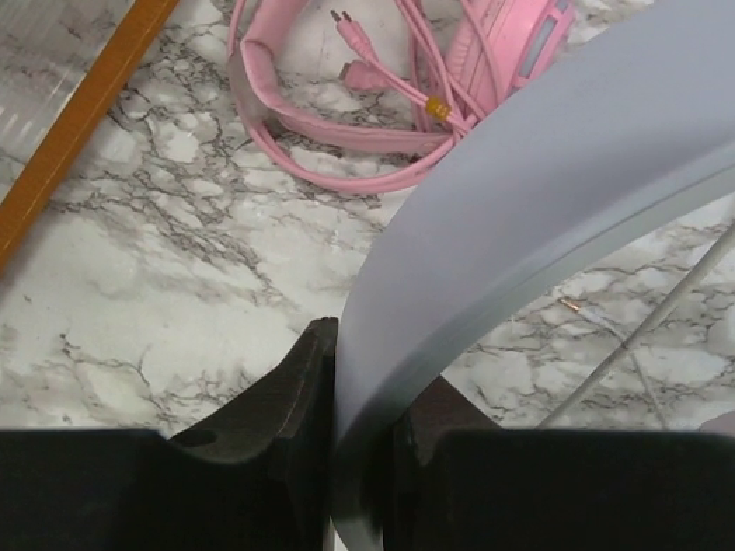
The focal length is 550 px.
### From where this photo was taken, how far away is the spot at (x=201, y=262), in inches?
14.5 in

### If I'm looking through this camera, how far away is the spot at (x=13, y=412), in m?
0.364 m

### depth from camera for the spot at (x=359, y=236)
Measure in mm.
370 mm

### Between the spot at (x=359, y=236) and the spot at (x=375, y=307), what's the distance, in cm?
28.1 cm

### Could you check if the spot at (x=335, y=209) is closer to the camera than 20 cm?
no

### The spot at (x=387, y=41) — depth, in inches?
14.6 in

